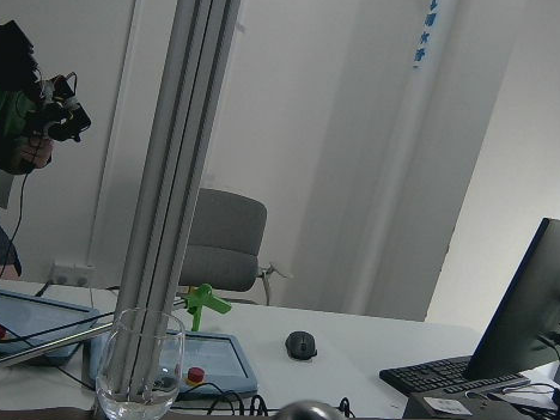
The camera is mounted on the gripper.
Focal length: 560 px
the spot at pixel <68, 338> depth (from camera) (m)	0.95
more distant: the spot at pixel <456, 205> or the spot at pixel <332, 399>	spot at pixel <456, 205>
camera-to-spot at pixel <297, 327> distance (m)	1.43
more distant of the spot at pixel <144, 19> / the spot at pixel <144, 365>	spot at pixel <144, 19>
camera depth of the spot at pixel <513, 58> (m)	2.26
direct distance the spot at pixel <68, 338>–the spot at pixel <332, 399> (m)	0.51
